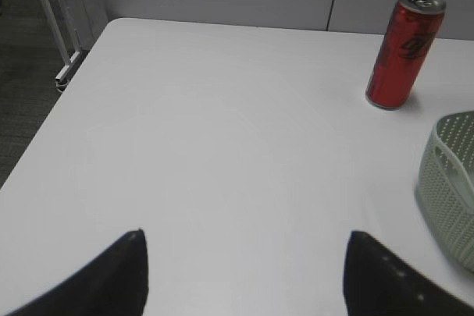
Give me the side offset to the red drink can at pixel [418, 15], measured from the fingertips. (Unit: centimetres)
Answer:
right by 19.7 cm
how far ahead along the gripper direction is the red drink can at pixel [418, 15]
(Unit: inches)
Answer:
roughly 14.3 in
